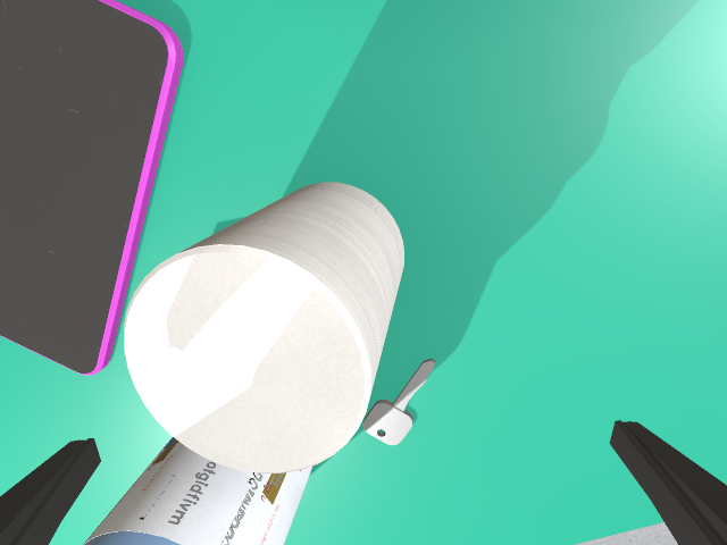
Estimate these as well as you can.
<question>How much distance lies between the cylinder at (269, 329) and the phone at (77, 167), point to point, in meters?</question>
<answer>roughly 0.135 m</answer>
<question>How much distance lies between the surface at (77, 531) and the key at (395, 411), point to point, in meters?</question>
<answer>roughly 0.213 m</answer>
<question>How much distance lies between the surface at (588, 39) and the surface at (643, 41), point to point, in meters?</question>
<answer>roughly 0.016 m</answer>
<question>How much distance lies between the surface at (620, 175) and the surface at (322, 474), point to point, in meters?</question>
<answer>roughly 0.181 m</answer>
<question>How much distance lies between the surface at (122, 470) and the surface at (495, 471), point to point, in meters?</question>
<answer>roughly 0.192 m</answer>
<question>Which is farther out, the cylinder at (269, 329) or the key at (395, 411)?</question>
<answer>the key</answer>
